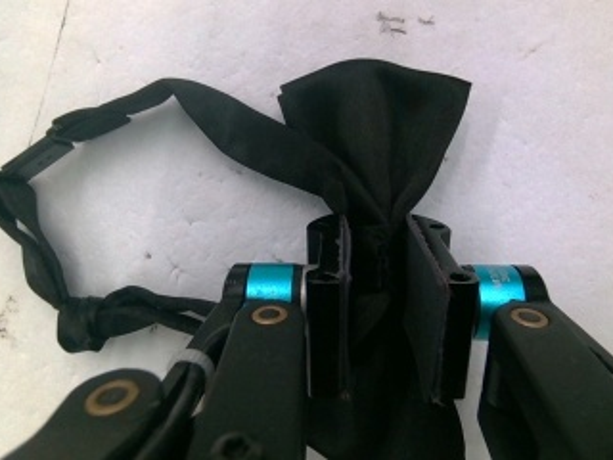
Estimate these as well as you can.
How far apart are the spot at (324,135) and the spot at (48,217) in real space, point to point in inches? Roughly is fine. Answer in JSON.
Answer: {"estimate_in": 4}
Which one is closer to the lens, the spot at (608,190) or the spot at (48,217), in this image? Answer in JSON.
Answer: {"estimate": "spot at (608,190)"}
Is the spot at (474,173) further away from the camera than the spot at (123,25)? Answer in JSON.
Answer: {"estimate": false}
Say the depth of the spot at (449,232). (Unit: inches) Roughly is fine. Answer in JSON.
Answer: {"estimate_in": 3}
What's the depth of the spot at (46,242) in this frame in inches? Roughly is fine. Answer in JSON.
Answer: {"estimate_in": 5}
What is the depth value of the spot at (324,135) in inches? Roughly is fine. Answer in JSON.
Answer: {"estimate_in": 4}
Quick check: how far is the spot at (46,242) from the spot at (474,173) in inches? Roughly is fine. Answer in JSON.
Answer: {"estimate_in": 5}
